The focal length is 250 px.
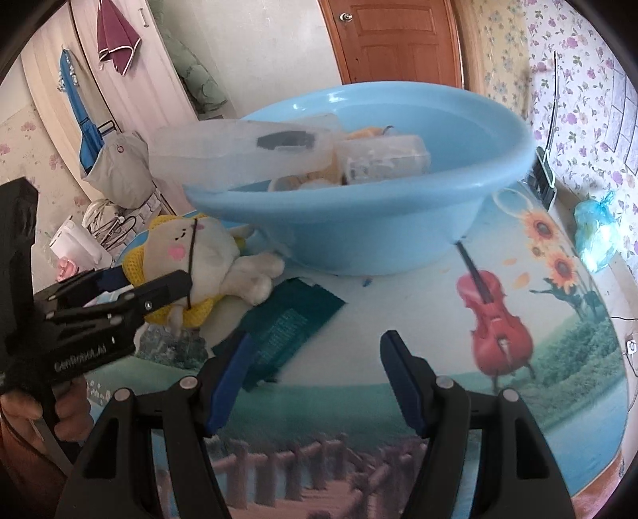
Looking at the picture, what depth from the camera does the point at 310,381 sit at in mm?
130

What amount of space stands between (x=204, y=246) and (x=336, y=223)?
0.113 m

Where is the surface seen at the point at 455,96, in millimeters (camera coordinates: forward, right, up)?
(159, 132, 163)

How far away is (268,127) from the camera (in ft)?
0.333

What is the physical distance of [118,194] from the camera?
0.670m

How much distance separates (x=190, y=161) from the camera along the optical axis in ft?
0.284

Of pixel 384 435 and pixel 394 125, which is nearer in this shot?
pixel 384 435

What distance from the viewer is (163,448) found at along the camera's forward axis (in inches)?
4.45

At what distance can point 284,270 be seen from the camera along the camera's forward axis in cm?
19.0

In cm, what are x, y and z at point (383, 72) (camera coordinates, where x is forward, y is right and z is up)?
(112.1, 42.4, 123.1)

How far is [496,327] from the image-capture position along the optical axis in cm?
11.7

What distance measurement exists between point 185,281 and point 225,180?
0.276 ft

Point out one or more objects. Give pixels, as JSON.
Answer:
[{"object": "dark red cloth", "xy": [118, 29]}, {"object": "brown wooden door", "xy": [398, 40]}, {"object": "blue bag", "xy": [81, 119]}]

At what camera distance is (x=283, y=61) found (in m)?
1.036

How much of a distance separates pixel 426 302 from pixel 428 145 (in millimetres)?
155

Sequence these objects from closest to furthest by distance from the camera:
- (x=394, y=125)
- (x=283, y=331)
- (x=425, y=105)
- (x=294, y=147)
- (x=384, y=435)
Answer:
(x=384, y=435) < (x=294, y=147) < (x=283, y=331) < (x=425, y=105) < (x=394, y=125)

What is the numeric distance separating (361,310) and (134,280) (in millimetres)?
176

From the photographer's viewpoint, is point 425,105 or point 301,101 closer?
point 425,105
